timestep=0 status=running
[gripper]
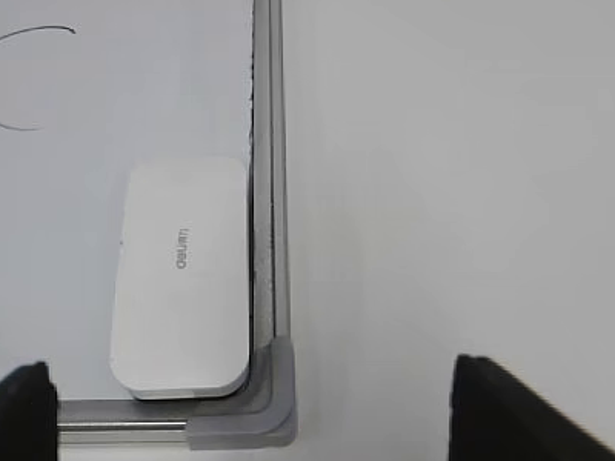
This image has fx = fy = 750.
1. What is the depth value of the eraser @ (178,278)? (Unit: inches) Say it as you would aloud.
fourteen inches
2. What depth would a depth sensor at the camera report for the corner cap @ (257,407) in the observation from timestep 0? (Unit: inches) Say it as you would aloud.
thirteen inches
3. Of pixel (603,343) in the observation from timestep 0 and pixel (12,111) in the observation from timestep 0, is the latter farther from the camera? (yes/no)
yes
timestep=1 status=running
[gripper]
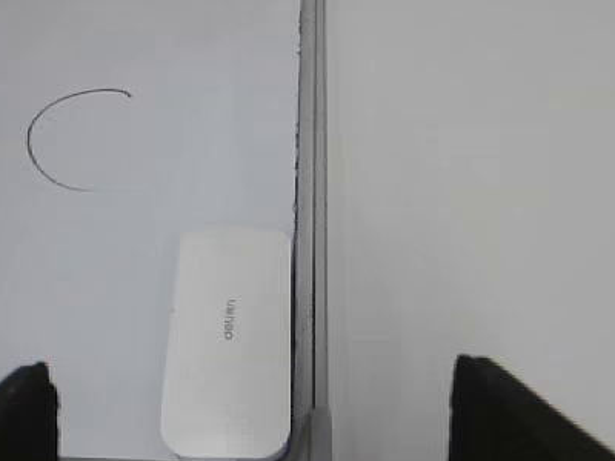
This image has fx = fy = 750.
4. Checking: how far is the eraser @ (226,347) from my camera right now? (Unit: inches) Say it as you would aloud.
fifteen inches
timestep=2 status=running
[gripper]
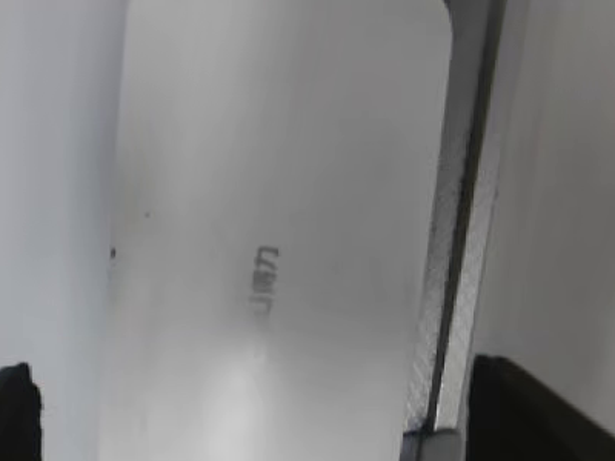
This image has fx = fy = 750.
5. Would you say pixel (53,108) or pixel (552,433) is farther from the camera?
pixel (53,108)
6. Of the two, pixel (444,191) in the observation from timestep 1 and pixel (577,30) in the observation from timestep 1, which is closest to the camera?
pixel (444,191) in the observation from timestep 1
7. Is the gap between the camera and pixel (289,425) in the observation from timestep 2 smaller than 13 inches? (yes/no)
yes
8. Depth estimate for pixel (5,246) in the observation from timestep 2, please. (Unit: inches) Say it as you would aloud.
seven inches
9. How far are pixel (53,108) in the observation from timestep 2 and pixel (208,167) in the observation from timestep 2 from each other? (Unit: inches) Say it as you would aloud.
two inches
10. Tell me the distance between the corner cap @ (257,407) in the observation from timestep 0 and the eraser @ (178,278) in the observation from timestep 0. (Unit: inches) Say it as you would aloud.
three inches
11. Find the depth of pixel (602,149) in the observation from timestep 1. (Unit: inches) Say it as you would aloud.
nineteen inches
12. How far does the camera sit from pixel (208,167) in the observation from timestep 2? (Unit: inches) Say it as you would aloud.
six inches
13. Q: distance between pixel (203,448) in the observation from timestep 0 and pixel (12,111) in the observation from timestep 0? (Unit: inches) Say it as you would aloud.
nine inches
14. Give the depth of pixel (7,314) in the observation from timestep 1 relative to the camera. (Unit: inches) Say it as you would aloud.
sixteen inches
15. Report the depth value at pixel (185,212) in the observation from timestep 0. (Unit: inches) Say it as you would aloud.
fifteen inches
